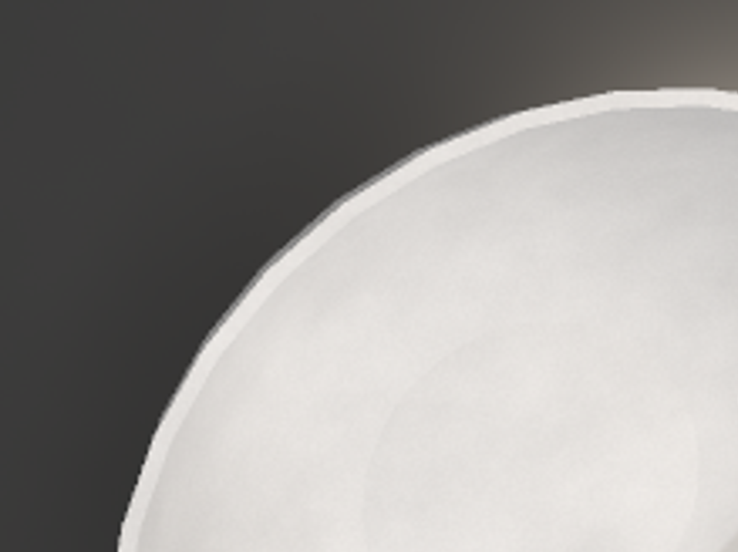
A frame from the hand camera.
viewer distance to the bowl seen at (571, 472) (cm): 30
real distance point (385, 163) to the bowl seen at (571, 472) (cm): 8
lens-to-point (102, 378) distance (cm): 27
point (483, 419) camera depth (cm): 29
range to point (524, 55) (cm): 27
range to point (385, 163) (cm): 27
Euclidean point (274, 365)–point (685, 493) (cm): 11
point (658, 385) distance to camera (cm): 30
